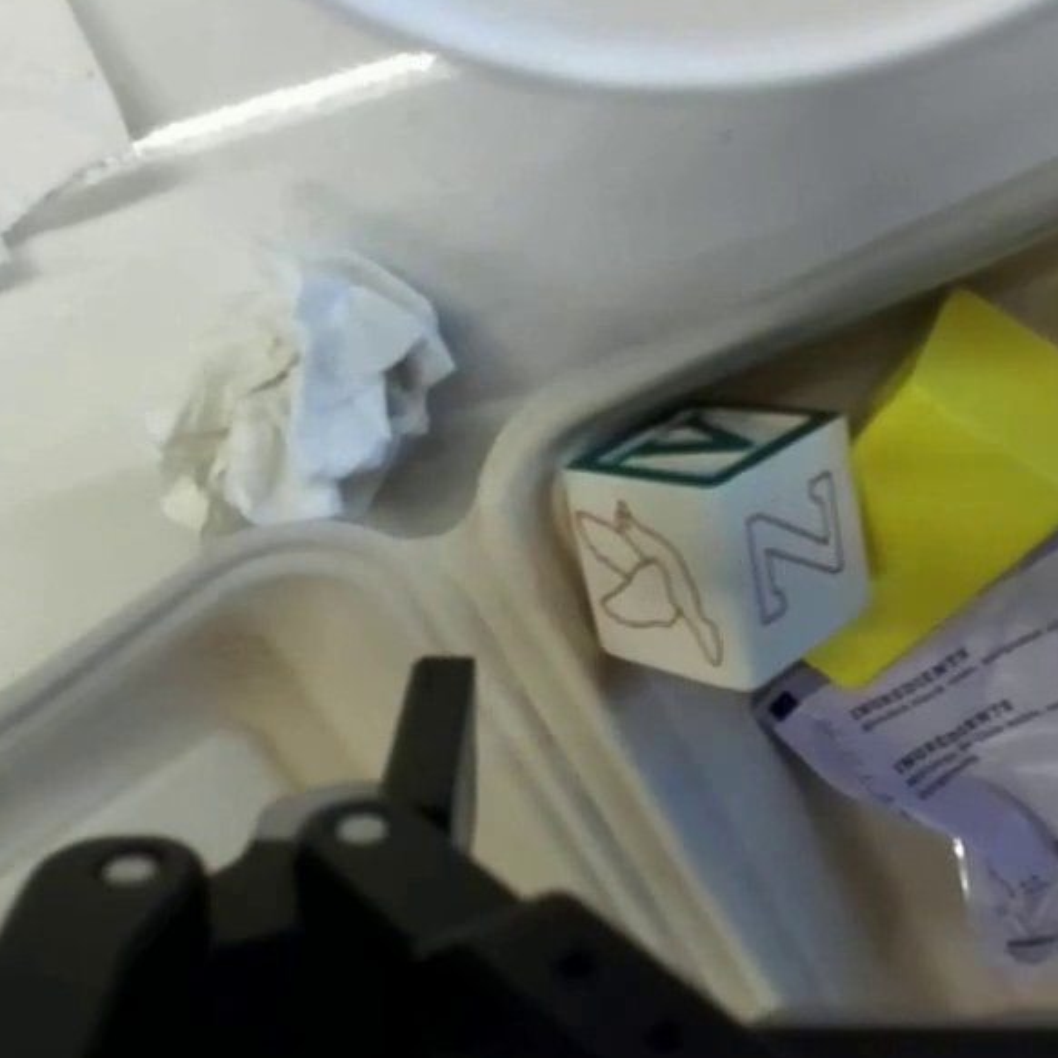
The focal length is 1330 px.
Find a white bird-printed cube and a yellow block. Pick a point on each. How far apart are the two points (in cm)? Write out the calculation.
White bird-printed cube: at (711, 495), depth ≈ 17.2 cm
Yellow block: at (995, 417), depth ≈ 18.2 cm
Difference across the image ≈ 4.1 cm
Depth difference = 18.2 - 17.2 = 1.0 cm
Straight-line distance = √(difference across the image² + depth difference²) = √(4.1² + 1.0²) = 4.2 cm
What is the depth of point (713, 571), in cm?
17.7
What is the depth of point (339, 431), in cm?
19.1
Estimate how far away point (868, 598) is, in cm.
19.8
